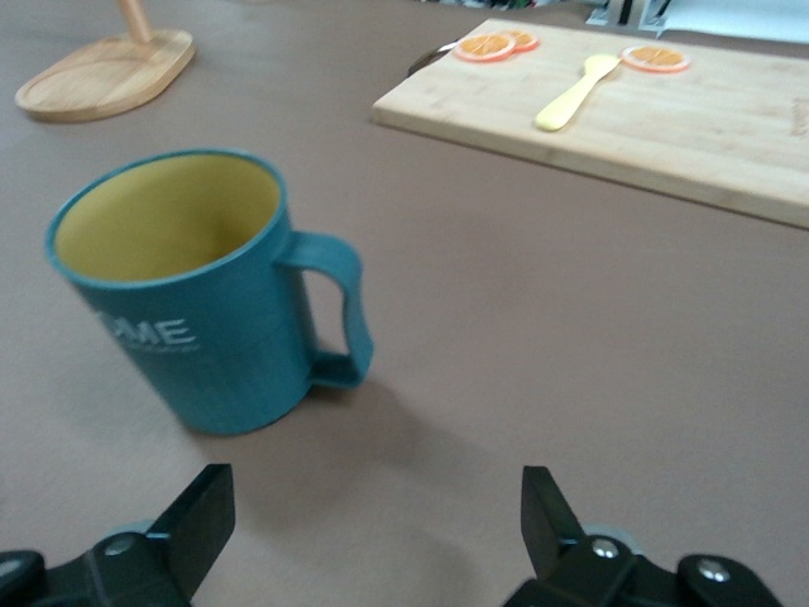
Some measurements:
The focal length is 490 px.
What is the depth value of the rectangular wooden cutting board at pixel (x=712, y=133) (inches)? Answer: 13.8 inches.
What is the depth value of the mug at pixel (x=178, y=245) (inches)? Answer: 8.9 inches.
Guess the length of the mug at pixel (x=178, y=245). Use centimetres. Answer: 12.0 centimetres.
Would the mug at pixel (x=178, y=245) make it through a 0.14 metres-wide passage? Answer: Yes.
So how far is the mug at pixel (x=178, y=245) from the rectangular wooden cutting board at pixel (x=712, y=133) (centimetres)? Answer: 36.2 centimetres.
